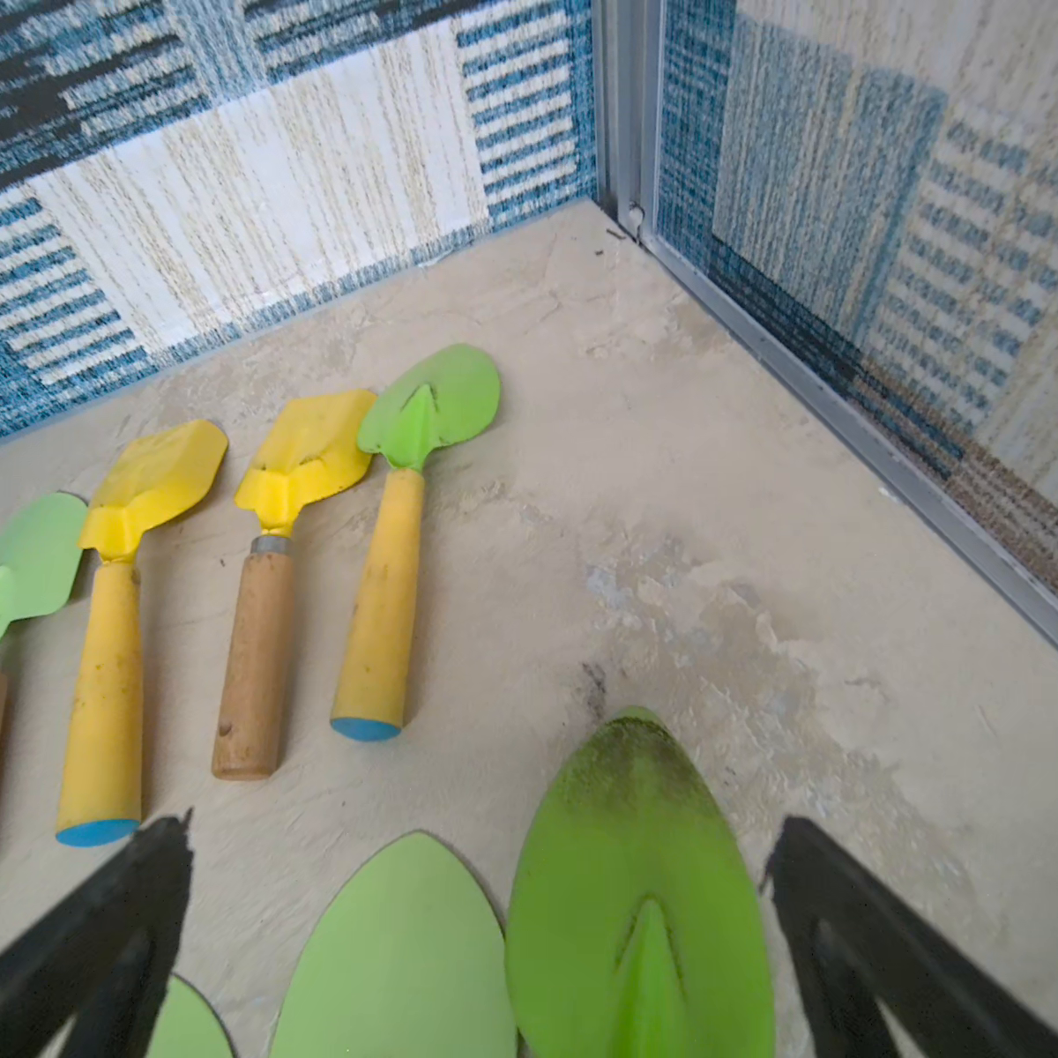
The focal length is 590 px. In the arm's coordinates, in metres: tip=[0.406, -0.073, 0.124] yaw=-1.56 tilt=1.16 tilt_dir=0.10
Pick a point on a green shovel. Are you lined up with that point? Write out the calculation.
Green shovel: pixel (640, 917)
Spot straight below the gripper: (545, 933)
Gap right in the image ≈ 0.025 m
Gap up in the image ≈ 0.004 m
Image right, in the arm's axes = (cos(yaw), sin(yaw)) = (cos(-1.56), sin(-1.56)) = (0.011, -1.000)
Image up, in the arm's axes = (-sin(yaw), cos(yaw)) = (1.000, 0.011)
Move = gap right · image right + gap up · image up = 0.025 · (0.011, -1.000) + 0.004 · (1.000, 0.011) = (0.004, -0.025) m
New position = tip + move = (0.406, -0.073) + (0.004, -0.025) = (0.410, -0.098) m
Length of the move = √(0.004² + (-0.025)²) = 0.025 m
Lined up (within 0.02 m)? 0.025 ≥ 0.02, so no
